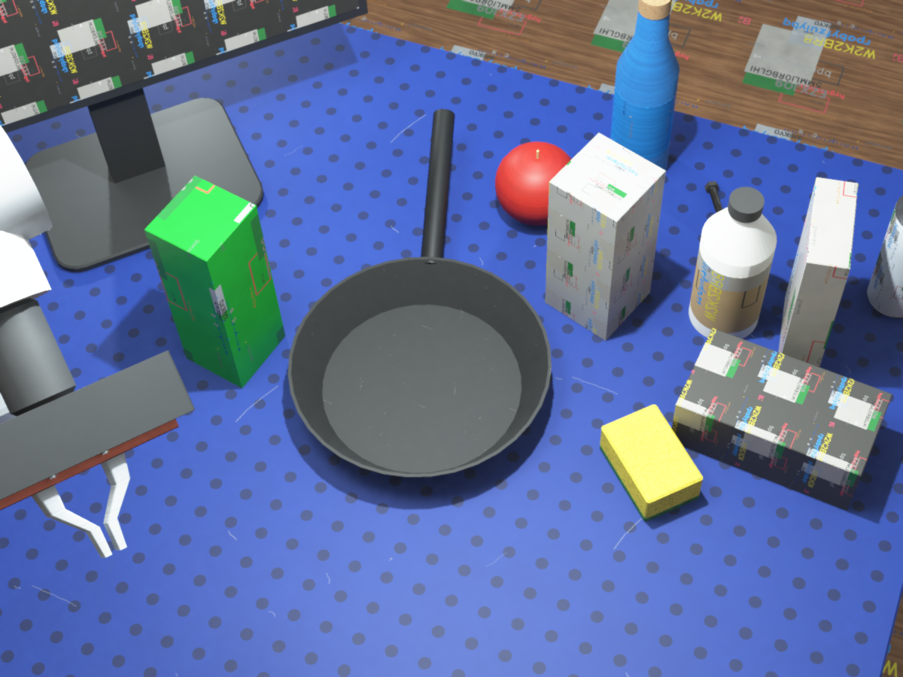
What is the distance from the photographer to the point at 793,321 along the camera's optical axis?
50.87 inches

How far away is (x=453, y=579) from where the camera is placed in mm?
1265

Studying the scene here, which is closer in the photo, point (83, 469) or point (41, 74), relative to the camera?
point (83, 469)

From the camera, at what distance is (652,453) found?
128.6 centimetres

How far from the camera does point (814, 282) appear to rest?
124.1 centimetres

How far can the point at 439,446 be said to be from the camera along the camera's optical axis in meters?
1.335

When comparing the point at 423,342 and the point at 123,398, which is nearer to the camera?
the point at 123,398

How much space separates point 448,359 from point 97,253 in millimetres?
374

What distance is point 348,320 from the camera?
1.406m

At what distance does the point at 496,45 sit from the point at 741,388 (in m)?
1.356

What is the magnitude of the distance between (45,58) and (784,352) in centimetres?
72.4

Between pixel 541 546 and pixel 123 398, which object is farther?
pixel 541 546

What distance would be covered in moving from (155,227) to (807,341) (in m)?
0.578

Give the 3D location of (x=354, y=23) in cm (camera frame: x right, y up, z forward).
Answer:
(-16.8, 54.7, 256.0)

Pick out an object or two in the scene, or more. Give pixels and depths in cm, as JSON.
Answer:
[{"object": "box", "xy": [217, 280], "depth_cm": 125.0}]

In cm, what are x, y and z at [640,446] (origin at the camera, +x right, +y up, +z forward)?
(16.5, -9.5, 129.0)

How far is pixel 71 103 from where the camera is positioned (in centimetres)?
139.9

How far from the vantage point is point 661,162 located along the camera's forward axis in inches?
58.56
